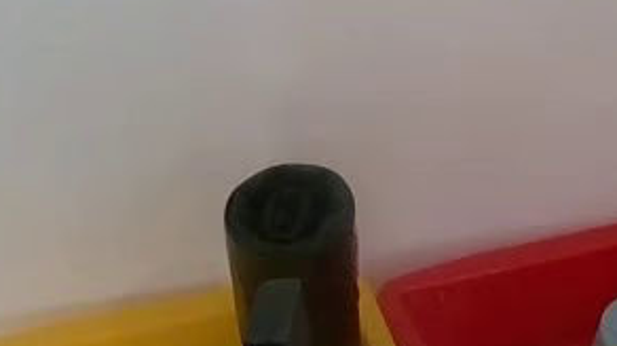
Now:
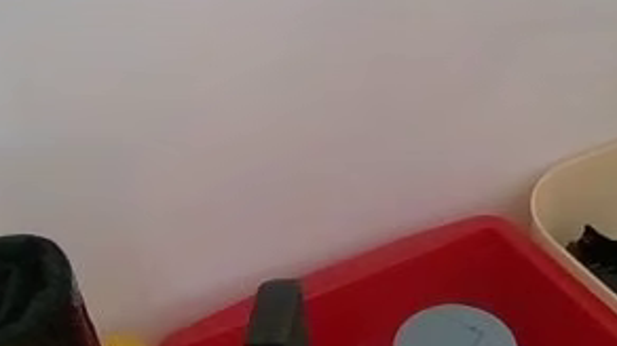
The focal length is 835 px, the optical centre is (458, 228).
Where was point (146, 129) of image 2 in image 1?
[410, 89]
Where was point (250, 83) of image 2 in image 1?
[506, 58]
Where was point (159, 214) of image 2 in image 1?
[403, 167]
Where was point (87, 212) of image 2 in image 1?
[345, 156]
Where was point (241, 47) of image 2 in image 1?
[506, 24]
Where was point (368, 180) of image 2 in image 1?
[589, 165]
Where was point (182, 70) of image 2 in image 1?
[452, 39]
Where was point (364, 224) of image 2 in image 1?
[576, 206]
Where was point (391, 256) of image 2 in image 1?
[597, 240]
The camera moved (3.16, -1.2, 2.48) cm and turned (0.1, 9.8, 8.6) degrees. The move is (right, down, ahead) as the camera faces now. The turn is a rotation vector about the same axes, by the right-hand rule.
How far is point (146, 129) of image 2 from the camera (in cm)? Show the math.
Match in image 1: (410, 89)
Lens distortion: small
Corrected for the turn = (410, 89) rotated by (-0.1, -9.8, -8.6) degrees = (243, 107)
Parallax in x = 243 - 146 = 97 px
Pixels from centre = 243 - 458 = -215 px
Depth = (focal length * move right - pixels from centre * move ahead) / parallax = (835 * 3.16 - (-215) * 2.48) / 97 = (2638.6 - (-533.2)) / 97 = 3171.8 / 97 = 32.7 cm
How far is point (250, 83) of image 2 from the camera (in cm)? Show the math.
Match in image 1: (506, 58)
Lens distortion: small
Corrected for the turn = (506, 58) rotated by (-0.1, -9.8, -8.6) degrees = (337, 64)
Parallax in x = 337 - 250 = 87 px
Pixels from centre = 337 - 458 = -121 px
Depth = (focal length * move right - pixels from centre * move ahead) / parallax = (835 * 3.16 - (-121) * 2.48) / 87 = (2638.6 - (-300.08)) / 87 = 2938.68 / 87 = 33.8 cm
